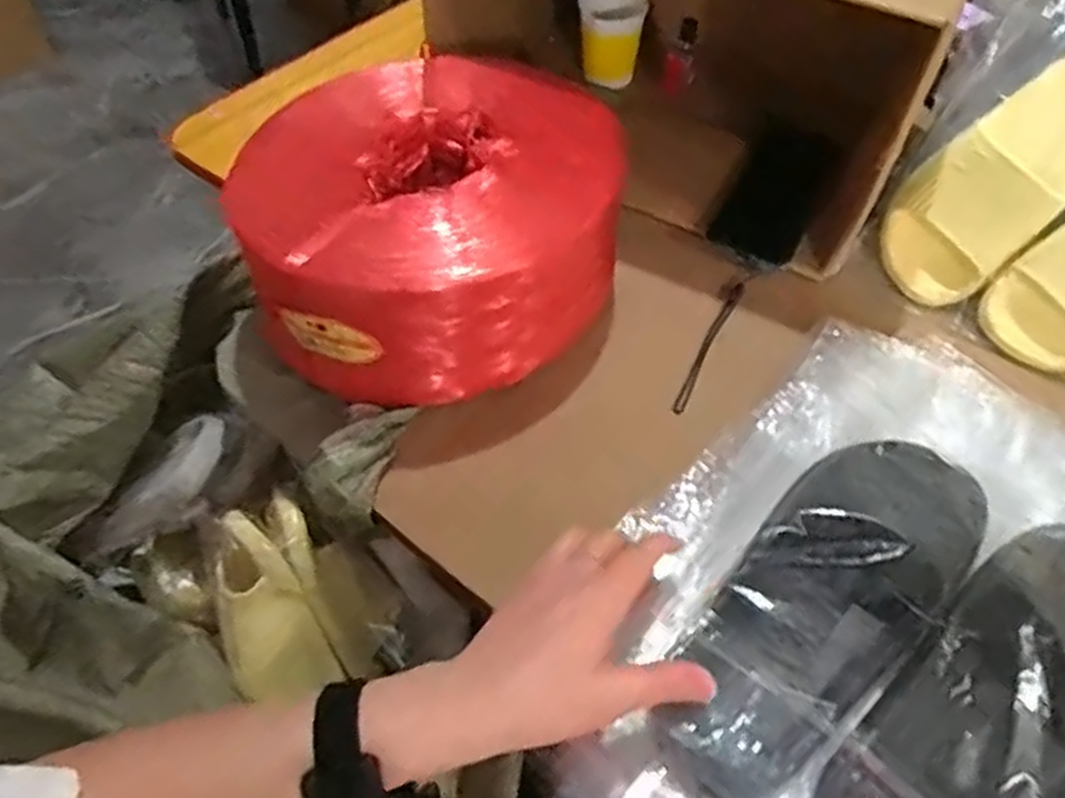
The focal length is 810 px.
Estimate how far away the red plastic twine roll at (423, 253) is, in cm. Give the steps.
Opposite edges: (222, 209), (621, 209)
Physical size ≈ 30.4 cm
Size in pixels = 621 − 222 = 399 px
Distance from the camera = focal length × physical size / size in pixels = 810 × 30.4 / 399 = 61.7 cm
